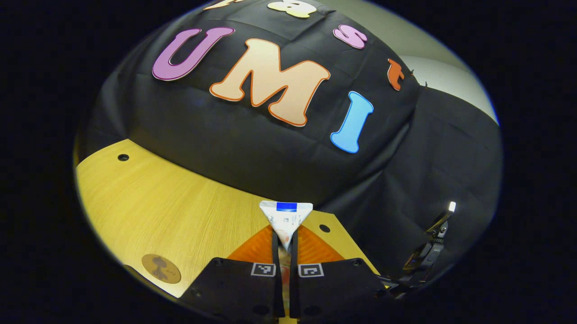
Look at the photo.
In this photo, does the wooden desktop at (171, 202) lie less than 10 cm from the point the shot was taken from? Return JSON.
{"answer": false}
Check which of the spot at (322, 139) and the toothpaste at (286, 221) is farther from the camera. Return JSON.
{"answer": "spot at (322, 139)"}
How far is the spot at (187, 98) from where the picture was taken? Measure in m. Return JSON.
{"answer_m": 0.333}
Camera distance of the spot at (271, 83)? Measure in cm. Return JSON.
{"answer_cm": 38.8}
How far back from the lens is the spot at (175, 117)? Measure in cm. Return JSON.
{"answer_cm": 34.6}
